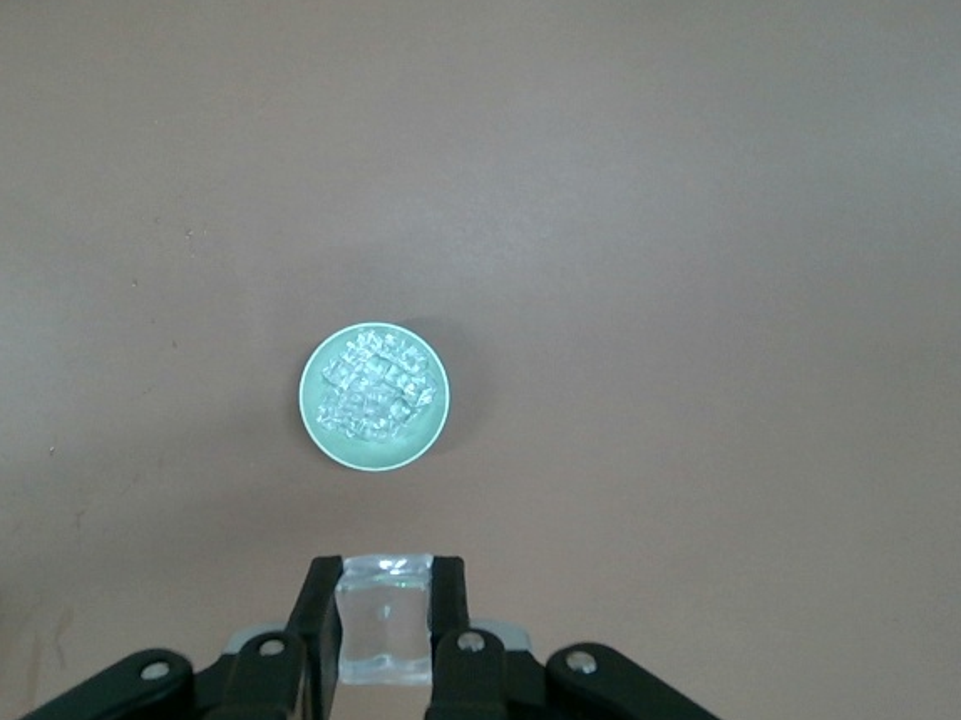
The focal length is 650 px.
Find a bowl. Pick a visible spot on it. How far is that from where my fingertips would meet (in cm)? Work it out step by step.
Where the fingertips would meet: at (386, 591), depth ≈ 16.4 cm
Bowl: at (364, 454), depth ≈ 60.1 cm
Forward = object depth − fingertip depth = 60.1 − 16.4 = 43.7 cm
Right of the fingertips ≈ -4.9 cm
Down from the fingertips ≈ 3.1 cm
Distance = √(forward² + right² + down²) = √(43.7² + (-4.9)² + 3.1²) = 44.1 cm
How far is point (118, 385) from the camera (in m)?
0.62
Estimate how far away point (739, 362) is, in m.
0.64
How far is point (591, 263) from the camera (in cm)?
62.7
